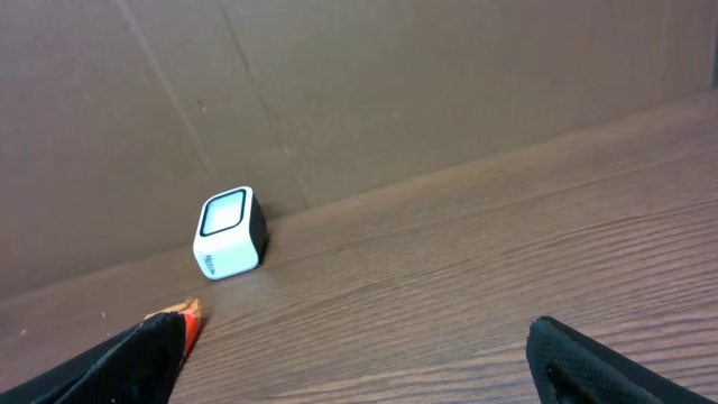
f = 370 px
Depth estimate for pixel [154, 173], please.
25.8 in

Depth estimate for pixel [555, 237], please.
15.1 in

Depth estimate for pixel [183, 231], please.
27.8 in

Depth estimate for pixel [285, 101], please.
23.2 in

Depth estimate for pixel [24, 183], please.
26.7 in

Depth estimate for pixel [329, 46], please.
21.6 in

